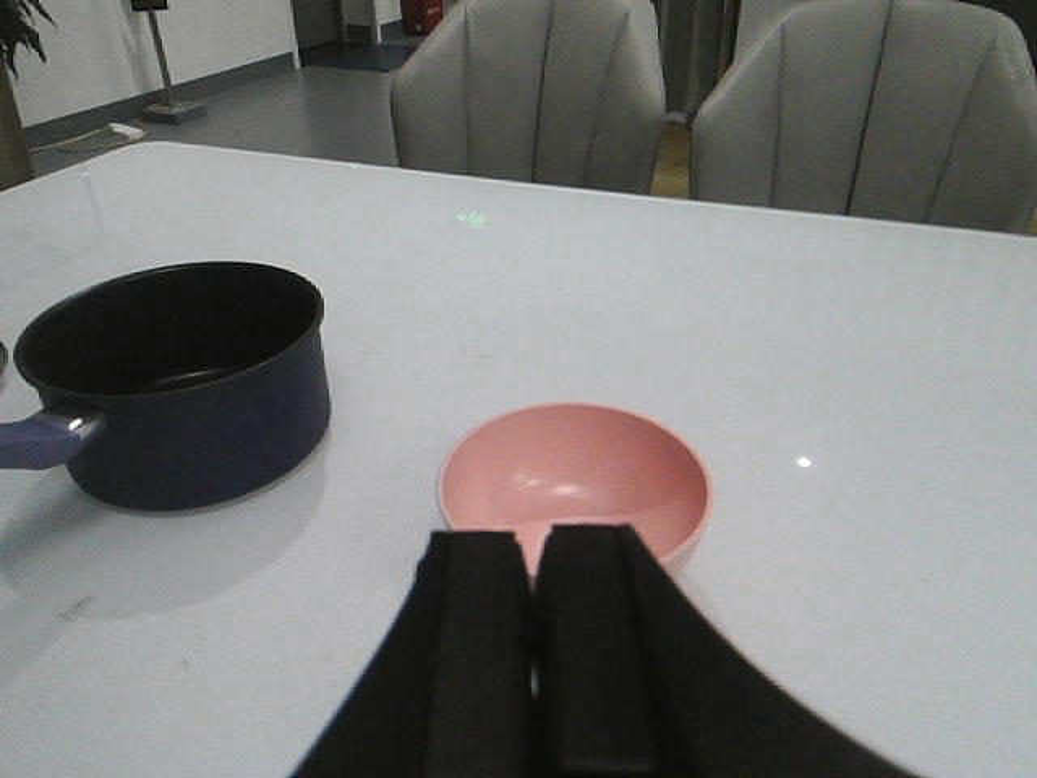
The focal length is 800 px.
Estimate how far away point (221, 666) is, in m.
0.37
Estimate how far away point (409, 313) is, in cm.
66.9
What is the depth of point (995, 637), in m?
0.38
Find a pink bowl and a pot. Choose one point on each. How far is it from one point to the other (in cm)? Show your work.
Pink bowl: pixel (538, 469), depth ≈ 45.1 cm
Pot: pixel (170, 406), depth ≈ 41.4 cm
Difference across the image ≈ 19.5 cm
Depth difference = 45.1 − 41.4 = 3.7 cm
Total distance = √(difference across the image² + depth difference²) = √(19.5² + 3.7²) = 19.8 cm
